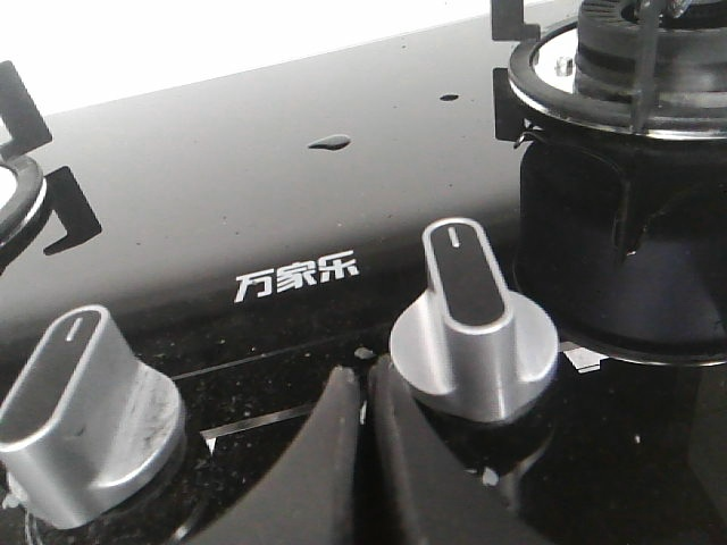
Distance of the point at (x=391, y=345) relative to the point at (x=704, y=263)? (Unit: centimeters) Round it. 11 centimeters
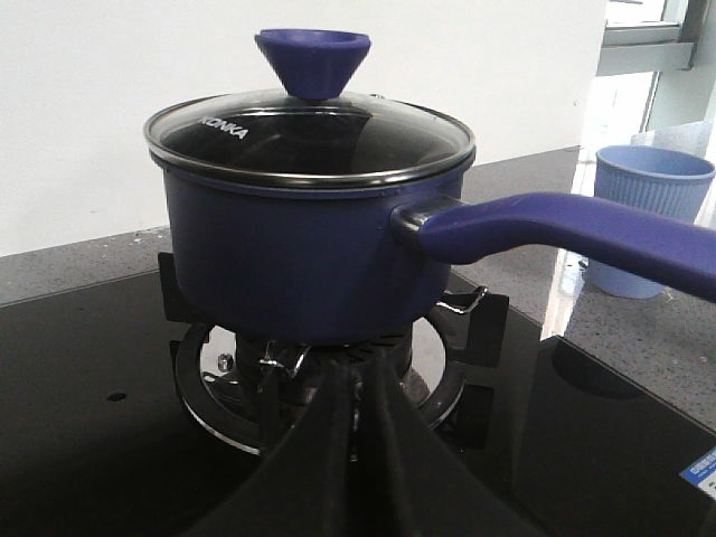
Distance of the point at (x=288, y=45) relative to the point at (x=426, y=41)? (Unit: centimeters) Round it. 41 centimeters
